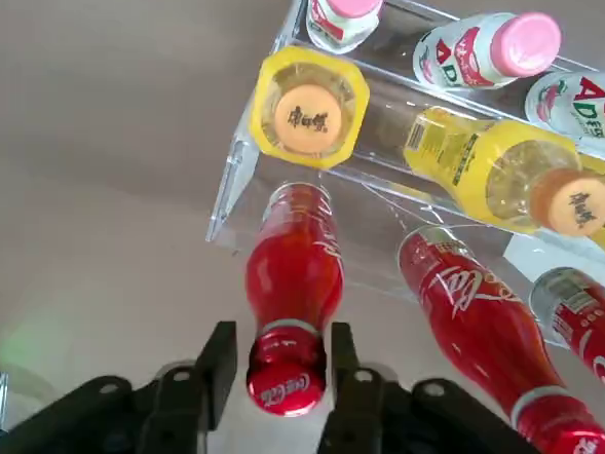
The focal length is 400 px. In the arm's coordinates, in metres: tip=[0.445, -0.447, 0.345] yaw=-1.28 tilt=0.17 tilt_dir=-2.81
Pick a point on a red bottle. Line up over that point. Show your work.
Red bottle: pixel (295, 259)
Where the gripper would land: (284, 342)
Error right in the image ≈ 0.003 m
Error up in the image ≈ 0.022 m
Image right, in the arm's axes = (cos(yaw), sin(yaw)) = (cos(-1.28), sin(-1.28)) = (0.287, -0.958)
Image up, in the arm's axes = (-sin(yaw), cos(yaw)) = (0.958, 0.287)
Move = error right · image right + error up · image up = 0.003 · (0.287, -0.958) + 0.022 · (0.958, 0.287) = (0.022, 0.003) m
Goal = tip + move = (0.445, -0.447) + (0.022, 0.003) = (0.467, -0.444) m
Distance to move = √(0.022² + 0.003²) = 0.022 m
Already lined up (within 0.02 m)? 0.022 ≥ 0.02, so no
